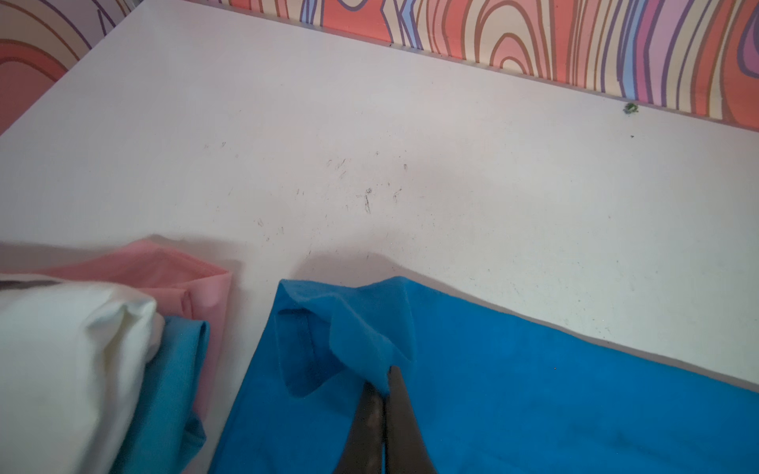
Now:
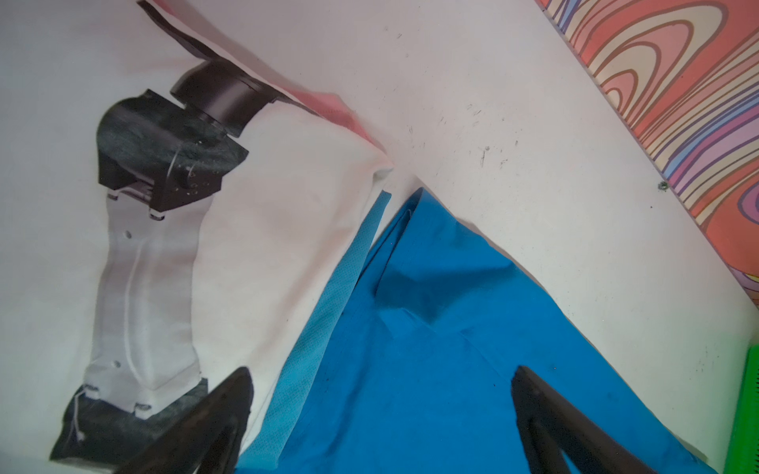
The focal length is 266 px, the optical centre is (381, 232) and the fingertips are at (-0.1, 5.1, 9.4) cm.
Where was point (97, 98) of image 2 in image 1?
out of view
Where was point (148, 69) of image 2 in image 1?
out of view
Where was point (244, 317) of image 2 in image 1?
out of view
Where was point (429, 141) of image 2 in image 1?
[288, 222]
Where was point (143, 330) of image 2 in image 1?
out of view
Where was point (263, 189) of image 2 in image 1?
out of view
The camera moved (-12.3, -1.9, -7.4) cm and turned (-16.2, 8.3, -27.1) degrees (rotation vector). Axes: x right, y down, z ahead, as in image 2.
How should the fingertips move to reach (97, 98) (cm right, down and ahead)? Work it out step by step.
Match in image 1: out of view, so can't triangulate
Depth ≈ 13.0 cm
Right of the camera ≈ -14.0 cm
Down from the camera ≈ -6.1 cm
Offset = (right, down, depth) − fingertips = (-14.0, -6.1, 13.0) − (-0.1, 5.1, 9.4) = (-13.9, -11.2, 3.6) cm
Is that point where the fingertips would close? no
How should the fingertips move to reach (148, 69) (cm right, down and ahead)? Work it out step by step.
Match in image 1: out of view, so can't triangulate
Depth ≈ 13.7 cm
Right of the camera ≈ -12.0 cm
Down from the camera ≈ -7.9 cm
Offset = (right, down, depth) − fingertips = (-12.0, -7.9, 13.7) − (-0.1, 5.1, 9.4) = (-11.9, -13.0, 4.3) cm
Is that point where the fingertips would close? no
